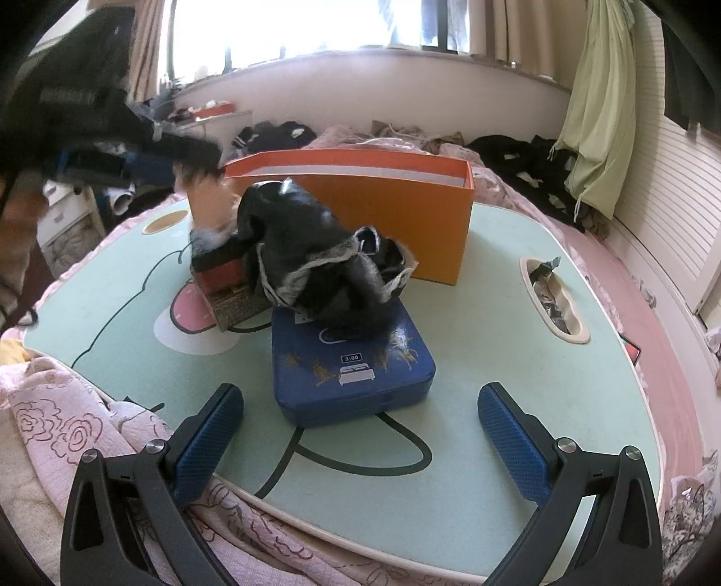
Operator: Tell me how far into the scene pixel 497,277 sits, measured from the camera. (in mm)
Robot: 190
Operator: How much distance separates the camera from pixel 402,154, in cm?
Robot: 25.3
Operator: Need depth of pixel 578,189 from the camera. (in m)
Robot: 0.707
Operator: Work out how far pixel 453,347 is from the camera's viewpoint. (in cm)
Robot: 13.8
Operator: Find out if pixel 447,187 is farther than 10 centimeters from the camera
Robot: Yes
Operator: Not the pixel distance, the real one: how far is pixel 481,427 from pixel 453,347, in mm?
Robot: 47
